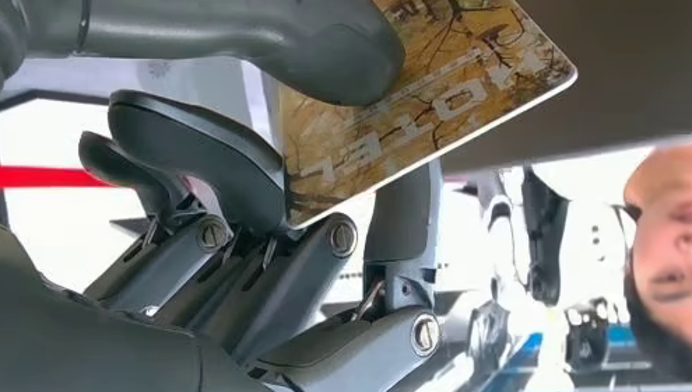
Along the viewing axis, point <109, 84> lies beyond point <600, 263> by 152 cm.
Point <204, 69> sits 155 cm from the camera.
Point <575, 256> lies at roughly 200 cm from the camera.
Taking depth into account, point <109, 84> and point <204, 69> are 222 cm apart.
